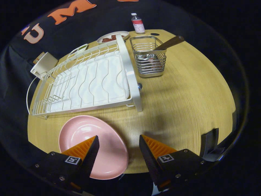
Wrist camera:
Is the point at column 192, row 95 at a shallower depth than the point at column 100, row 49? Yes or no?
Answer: Yes
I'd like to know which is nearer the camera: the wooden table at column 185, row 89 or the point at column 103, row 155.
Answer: point at column 103, row 155
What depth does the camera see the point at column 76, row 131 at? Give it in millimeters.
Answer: 176
